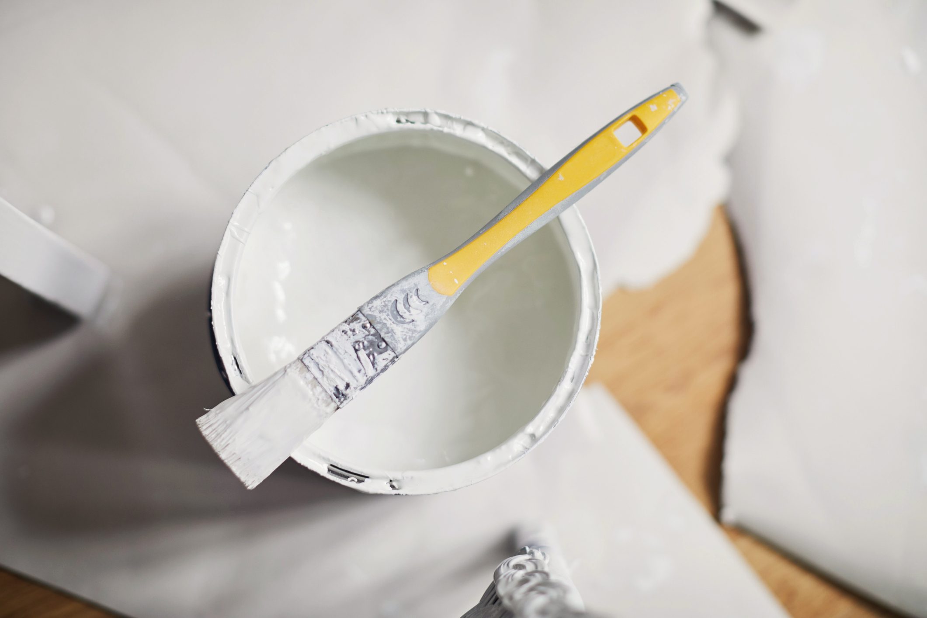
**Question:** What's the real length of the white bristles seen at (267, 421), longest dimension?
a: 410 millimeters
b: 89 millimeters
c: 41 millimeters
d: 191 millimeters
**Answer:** c

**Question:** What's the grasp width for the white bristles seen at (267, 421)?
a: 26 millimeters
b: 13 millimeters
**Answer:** a

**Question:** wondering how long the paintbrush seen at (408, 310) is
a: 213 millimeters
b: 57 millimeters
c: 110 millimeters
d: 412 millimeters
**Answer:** a

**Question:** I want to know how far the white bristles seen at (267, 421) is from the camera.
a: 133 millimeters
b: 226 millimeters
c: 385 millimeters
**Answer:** b

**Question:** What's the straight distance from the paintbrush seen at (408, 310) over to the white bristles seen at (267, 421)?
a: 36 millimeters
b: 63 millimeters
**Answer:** b

